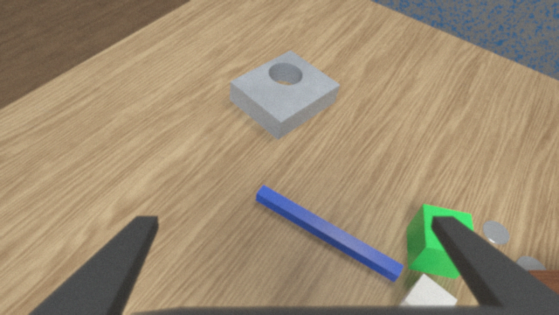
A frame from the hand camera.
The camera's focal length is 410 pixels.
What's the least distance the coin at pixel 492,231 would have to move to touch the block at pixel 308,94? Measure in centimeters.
16 centimeters.
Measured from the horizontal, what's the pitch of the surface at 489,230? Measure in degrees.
1°.
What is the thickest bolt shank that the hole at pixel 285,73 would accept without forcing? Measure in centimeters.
3 centimeters.
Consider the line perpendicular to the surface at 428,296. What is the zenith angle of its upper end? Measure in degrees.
0°.
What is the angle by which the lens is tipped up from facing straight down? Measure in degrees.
40°.
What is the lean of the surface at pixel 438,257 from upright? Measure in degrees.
0°.
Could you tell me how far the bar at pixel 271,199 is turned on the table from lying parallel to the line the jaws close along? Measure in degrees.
32°.
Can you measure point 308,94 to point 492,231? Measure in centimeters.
18 centimeters.
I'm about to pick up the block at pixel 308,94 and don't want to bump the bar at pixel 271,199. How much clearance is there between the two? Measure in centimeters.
5 centimeters.
